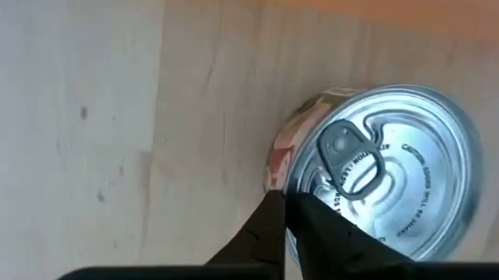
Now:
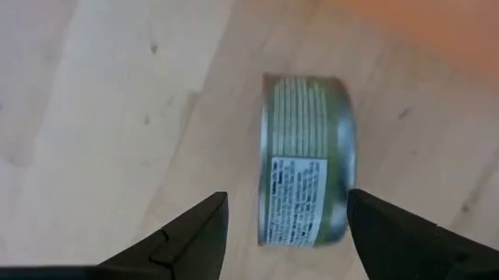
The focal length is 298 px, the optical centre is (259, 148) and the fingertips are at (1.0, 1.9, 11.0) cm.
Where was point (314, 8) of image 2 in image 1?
[259, 13]
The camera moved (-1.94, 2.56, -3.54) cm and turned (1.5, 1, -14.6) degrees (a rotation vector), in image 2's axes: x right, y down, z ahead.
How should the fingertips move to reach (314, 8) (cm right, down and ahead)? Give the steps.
Match in image 1: (259, 13)
Lens distortion: small
Without the rotation = (259, 13) rotated by (-1.5, -1, 14.6) degrees = (287, 26)
Shift in x = 287 - 314 = -27 px
Pixels from centre = 287 - 259 = 28 px
Depth = (focal length · move right - pixels from centre · move ahead) / shift = (298 · (-1.94) - 28 · (-3.54)) / (-27) = (-578.12 - (-99.12)) / (-27) = -479 / (-27) = 17.7 cm
Right of the camera = (x - centre x) · depth / focal length = (314 - 259) · 17.7 / 298 = 3.3 cm
Down from the camera = (y - centre y) · depth / focal length = (8 - 148) · 17.7 / 298 = -8.3 cm
From the fingertips = (right, down, depth) - fingertips = (3.3, -8.3, 17.7) - (1.0, 1.9, 11.0) = (2.3, -10.2, 6.7) cm
Between the fingers? no
